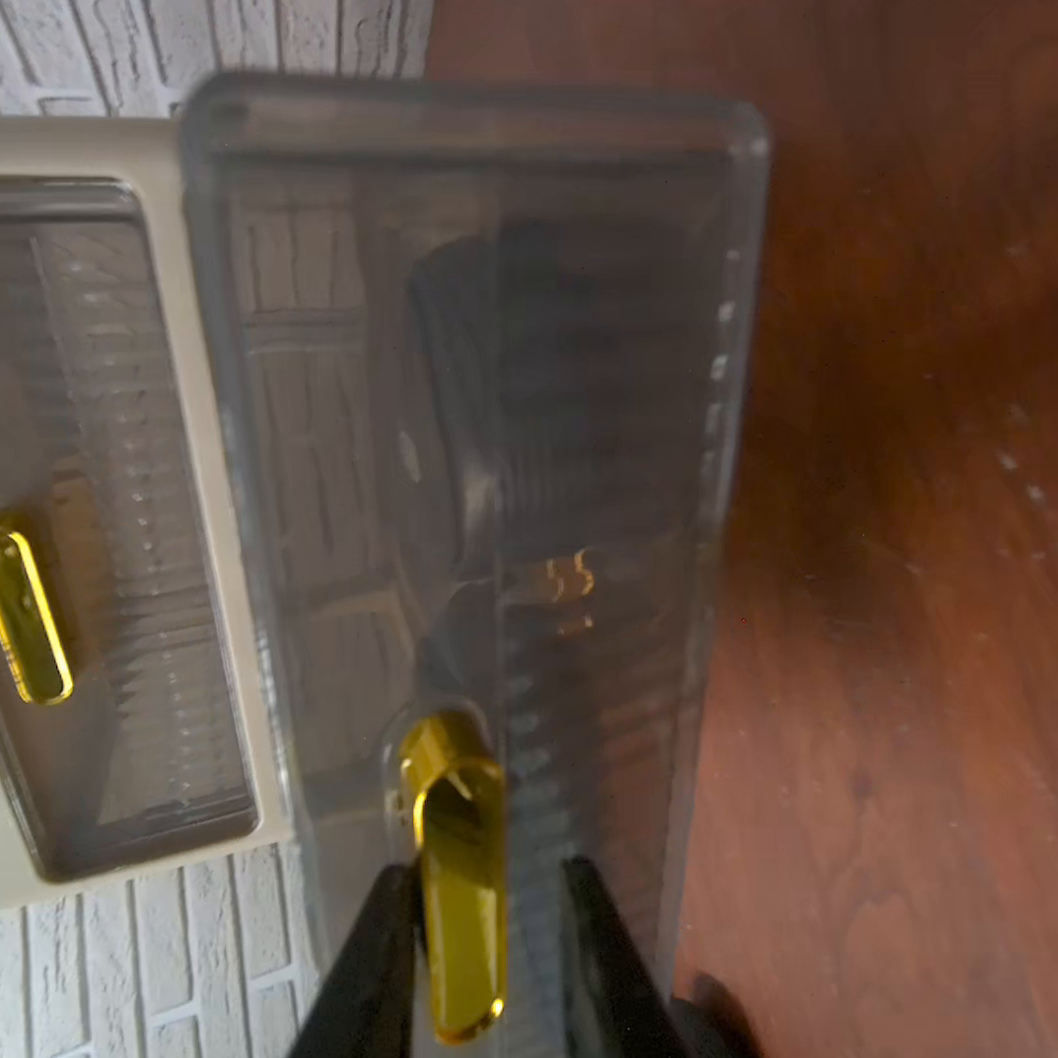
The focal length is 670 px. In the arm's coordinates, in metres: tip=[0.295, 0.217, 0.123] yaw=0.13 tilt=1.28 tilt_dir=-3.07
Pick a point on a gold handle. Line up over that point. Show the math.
Gold handle: pixel (476, 971)
Spot straight below the gripper: (501, 904)
Offset right in the image ≈ 0.003 m
Offset up in the image ≈ -0.006 m
Image right, in the arm's axes = (cos(yaw), sin(yaw)) = (cos(0.13), sin(0.13)) = (0.992, 0.130)
Image up, in the arm's axes = (-sin(yaw), cos(yaw)) = (-0.130, 0.992)
Move = offset right × image right + offset up × image up = 0.003 × (0.992, 0.130) + (-0.006) × (-0.130, 0.992) = (0.004, -0.006) m
Goal = tip + move = (0.295, 0.217) + (0.004, -0.006) = (0.299, 0.211) m
Distance to move = √(0.004² + (-0.006)²) = 0.007 m
Lined up before the move (within 0.02 m)? 0.007 < 0.02, so yes
